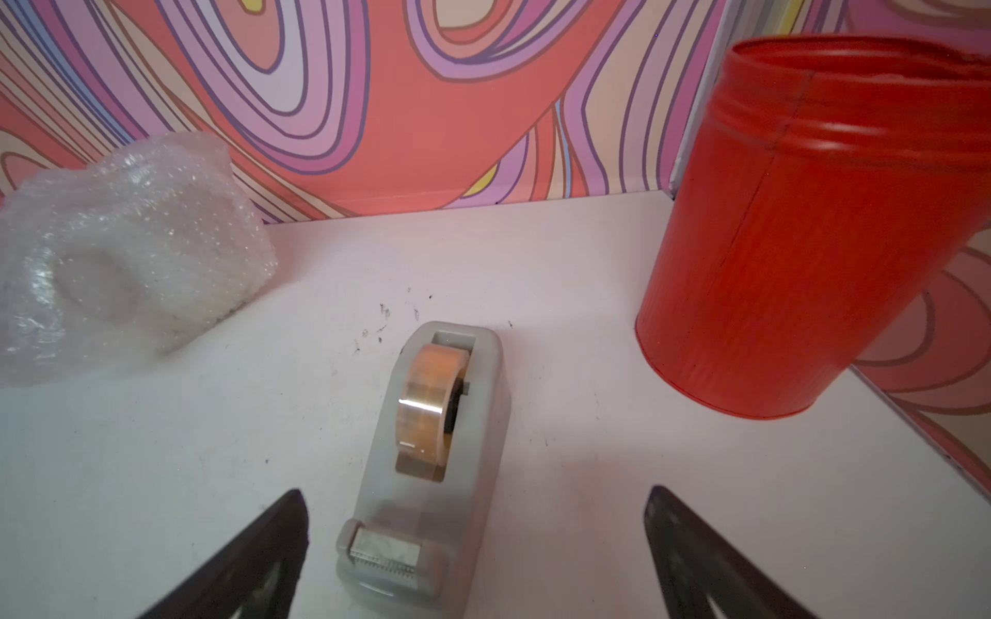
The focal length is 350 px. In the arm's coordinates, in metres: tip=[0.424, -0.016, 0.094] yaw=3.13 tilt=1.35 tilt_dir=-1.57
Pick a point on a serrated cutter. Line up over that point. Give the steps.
Serrated cutter: pixel (383, 558)
Going straight down, the gripper lands at: (488, 598)
Error right in the picture ~ -0.037 m
Error up in the picture ~ 0.002 m
Picture right, in the arm's axes = (cos(yaw), sin(yaw)) = (cos(3.13), sin(3.13)) = (-1.000, 0.012)
Picture up, in the arm's axes = (-sin(yaw), cos(yaw)) = (-0.012, -1.000)
Move = error right * picture right + error up * picture up = -0.037 * (-1.000, 0.012) + 0.002 * (-0.012, -1.000) = (0.037, -0.002) m
Goal = tip + move = (0.424, -0.016) + (0.037, -0.002) = (0.461, -0.018) m
Length of the move = sqrt(0.037**2 + (-0.002)**2) = 0.037 m
Already lined up (within 0.02 m)? 0.037 >= 0.02, so no
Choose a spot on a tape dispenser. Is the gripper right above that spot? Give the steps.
Tape dispenser: pixel (429, 429)
Going straight down, the gripper lands at: (488, 598)
Error right in the picture ~ -0.024 m
Error up in the picture ~ 0.043 m
Picture right, in the arm's axes = (cos(yaw), sin(yaw)) = (cos(3.13), sin(3.13)) = (-1.000, 0.012)
Picture up, in the arm's axes = (-sin(yaw), cos(yaw)) = (-0.012, -1.000)
Move = error right * picture right + error up * picture up = -0.024 * (-1.000, 0.012) + 0.043 * (-0.012, -1.000) = (0.023, -0.043) m
Goal = tip + move = (0.424, -0.016) + (0.023, -0.043) = (0.447, -0.059) m
Length of the move = sqrt(0.023**2 + (-0.043)**2) = 0.049 m
Lined up (within 0.02 m)? 0.049 >= 0.02, so no
